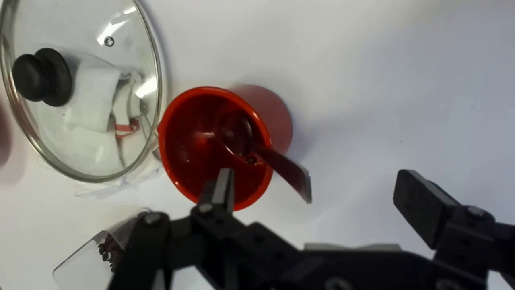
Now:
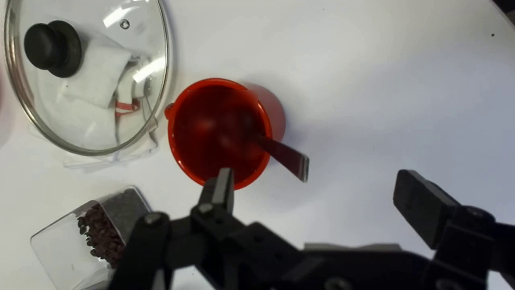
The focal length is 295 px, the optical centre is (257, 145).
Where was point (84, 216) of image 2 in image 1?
[104, 243]
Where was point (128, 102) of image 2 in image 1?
[126, 123]
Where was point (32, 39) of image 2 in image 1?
[19, 71]
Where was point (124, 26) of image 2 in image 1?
[109, 44]
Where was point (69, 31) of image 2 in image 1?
[55, 58]
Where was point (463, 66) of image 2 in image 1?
[497, 27]
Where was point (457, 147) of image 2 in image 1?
[501, 126]
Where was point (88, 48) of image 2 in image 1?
[78, 73]
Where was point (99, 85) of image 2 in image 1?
[94, 109]
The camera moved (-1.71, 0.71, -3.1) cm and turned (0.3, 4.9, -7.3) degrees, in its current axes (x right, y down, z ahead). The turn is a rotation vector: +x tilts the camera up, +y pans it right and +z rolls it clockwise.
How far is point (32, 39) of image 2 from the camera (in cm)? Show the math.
Match in image 1: (19, 71)
Lens distortion: small
With the camera's turn undone = (19, 71) rotated by (-0.3, -4.9, 7.3) degrees = (-13, 34)
Shift in x = -13 − 32 = -45 px
Pixels from centre = -13 − 257 = -270 px
Depth = (focal length × move right − pixels from centre × move ahead) ÷ shift = (295 × (-1.71) − (-270) × (-3.1)) ÷ (-45) = (-504.45 − 837) ÷ (-45) = -1341.45 ÷ (-45) = 29.8 cm
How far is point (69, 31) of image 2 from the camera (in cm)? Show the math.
Match in image 1: (55, 58)
Lens distortion: small
With the camera's turn undone = (55, 58) rotated by (-0.3, -4.9, 7.3) degrees = (30, 26)
Shift in x = 30 − 69 = -39 px
Pixels from centre = 30 − 257 = -227 px
Depth = (focal length × move right − pixels from centre × move ahead) ÷ shift = (295 × (-1.71) − (-227) × (-3.1)) ÷ (-39) = (-504.45 − 703.7) ÷ (-39) = -1208.15 ÷ (-39) = 31.0 cm
